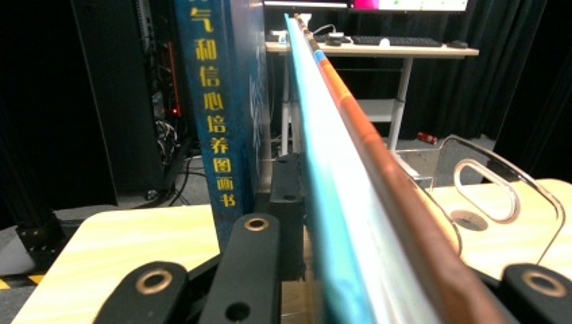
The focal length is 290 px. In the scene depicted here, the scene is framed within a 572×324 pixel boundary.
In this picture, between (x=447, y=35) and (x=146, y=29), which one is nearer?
(x=146, y=29)

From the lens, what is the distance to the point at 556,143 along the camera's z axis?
1.226 meters

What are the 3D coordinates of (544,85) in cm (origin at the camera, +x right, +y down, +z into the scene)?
(104.7, -31.3, 118.2)

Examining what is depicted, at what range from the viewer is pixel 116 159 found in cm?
138.4

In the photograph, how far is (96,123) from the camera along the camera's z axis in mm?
1089

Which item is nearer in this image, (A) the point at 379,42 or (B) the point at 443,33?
(A) the point at 379,42

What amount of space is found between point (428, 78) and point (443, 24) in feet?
1.174

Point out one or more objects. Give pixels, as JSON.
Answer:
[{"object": "blue book", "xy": [225, 101]}]

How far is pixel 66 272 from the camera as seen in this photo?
33.0cm

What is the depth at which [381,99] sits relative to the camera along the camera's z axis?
6.410 ft

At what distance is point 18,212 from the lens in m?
1.060

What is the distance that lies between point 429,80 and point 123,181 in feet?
6.847

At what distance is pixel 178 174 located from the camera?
1737mm

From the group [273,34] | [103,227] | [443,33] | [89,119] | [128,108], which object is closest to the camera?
[103,227]

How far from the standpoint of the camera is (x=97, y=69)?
1186 mm

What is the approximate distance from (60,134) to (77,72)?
0.820 feet

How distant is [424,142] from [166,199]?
1.899 metres

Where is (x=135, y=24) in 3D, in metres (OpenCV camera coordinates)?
(-0.595, -0.542, 1.142)
